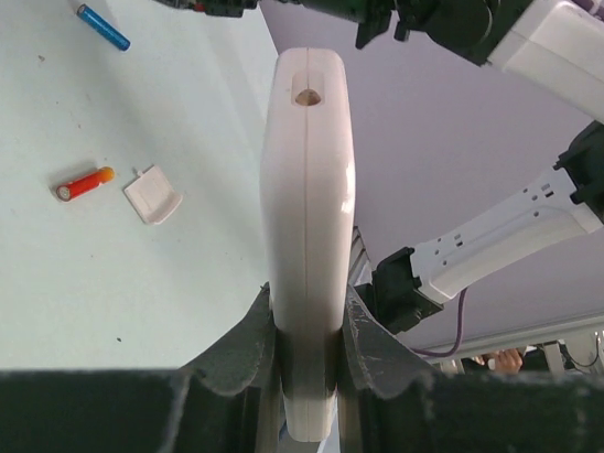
Which one's nearer, the point at (576, 218) or the point at (428, 168)?
[A] the point at (428, 168)
[B] the point at (576, 218)
B

Next: the point at (432, 205) or the point at (245, 391), which is closer to the camera?
[A] the point at (432, 205)
[B] the point at (245, 391)
B

If you stretched a string from the point at (120, 331) straight to the point at (245, 391), how long would it be?
[A] 0.476 meters
[B] 0.244 meters
[C] 0.126 meters
B

Which is closest to the camera between the point at (54, 96) and the point at (216, 298)?
[A] the point at (54, 96)
[B] the point at (216, 298)
A

Quick one: depth of the point at (120, 331)?
[A] 0.147 meters
[B] 0.279 meters
B

What is the Euclidean distance between the point at (576, 218) and the point at (432, 205)?
[A] 0.423 meters
[B] 0.205 meters
A

what is distance between the point at (54, 96) and the point at (216, 298)
[A] 0.108 meters
[B] 0.197 meters
[C] 0.060 meters
[D] 0.358 meters
B

